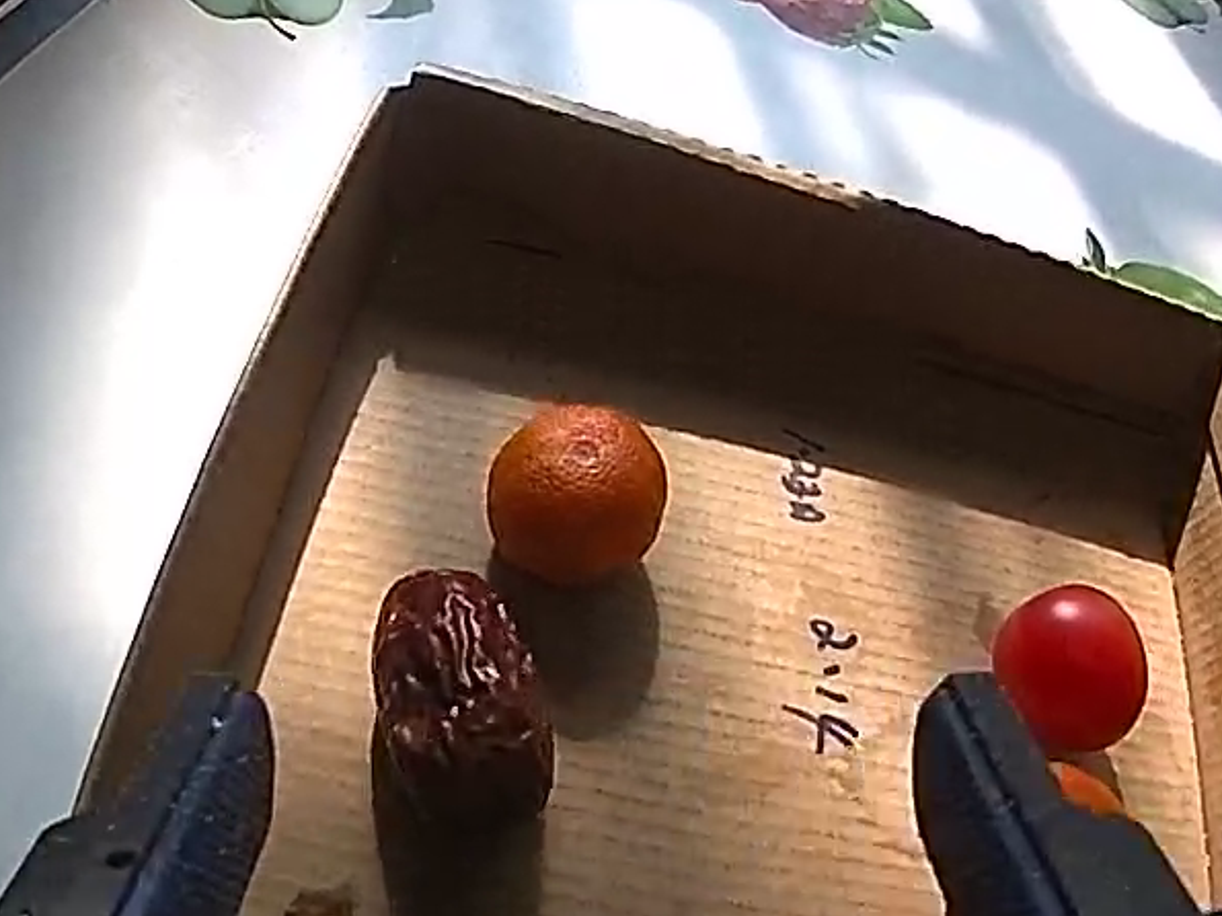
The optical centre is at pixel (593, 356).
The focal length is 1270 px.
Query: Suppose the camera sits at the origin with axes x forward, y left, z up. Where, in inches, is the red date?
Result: (6.9, 0.8, -1.9)
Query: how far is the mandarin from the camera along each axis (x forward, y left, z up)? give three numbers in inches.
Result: (8.1, 0.1, -0.8)
